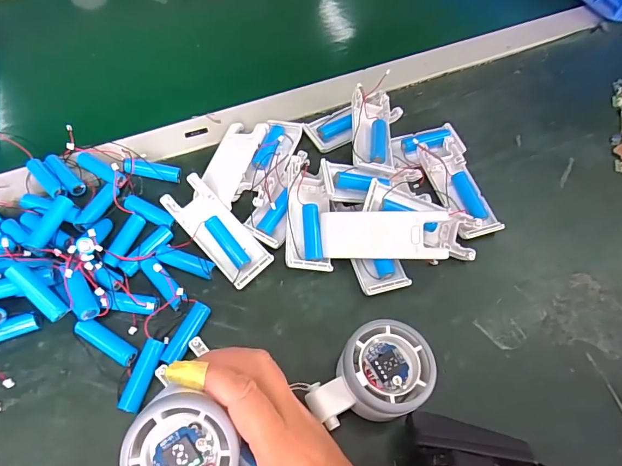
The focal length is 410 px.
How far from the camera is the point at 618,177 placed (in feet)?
1.427

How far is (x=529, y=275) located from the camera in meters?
0.365

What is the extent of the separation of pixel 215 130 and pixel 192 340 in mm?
219

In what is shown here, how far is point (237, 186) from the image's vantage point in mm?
374

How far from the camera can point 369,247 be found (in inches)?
13.67

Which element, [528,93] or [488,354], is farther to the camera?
[528,93]

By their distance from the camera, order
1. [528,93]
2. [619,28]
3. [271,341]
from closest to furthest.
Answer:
[271,341], [528,93], [619,28]

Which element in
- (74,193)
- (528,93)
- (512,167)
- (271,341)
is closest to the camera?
(271,341)

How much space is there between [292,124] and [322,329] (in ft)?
0.689

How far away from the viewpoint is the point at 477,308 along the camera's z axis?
1.148 ft

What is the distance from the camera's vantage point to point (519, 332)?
1.115 ft

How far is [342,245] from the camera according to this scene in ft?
1.147

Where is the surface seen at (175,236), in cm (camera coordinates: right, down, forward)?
(-12.0, 0.3, 35.6)

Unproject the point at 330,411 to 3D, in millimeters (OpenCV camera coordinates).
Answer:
(12, 116, 269)

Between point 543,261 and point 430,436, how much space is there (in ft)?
0.656

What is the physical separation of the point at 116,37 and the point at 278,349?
1.753 feet

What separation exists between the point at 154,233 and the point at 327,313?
161 mm

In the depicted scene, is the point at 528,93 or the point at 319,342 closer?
the point at 319,342

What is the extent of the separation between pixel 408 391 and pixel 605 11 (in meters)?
0.578

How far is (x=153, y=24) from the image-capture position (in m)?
0.607

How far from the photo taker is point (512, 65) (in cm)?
50.8

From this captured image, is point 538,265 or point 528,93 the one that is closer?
point 538,265

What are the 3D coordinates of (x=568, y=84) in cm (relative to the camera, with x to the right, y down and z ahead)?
(30.1, -17.5, 50.2)
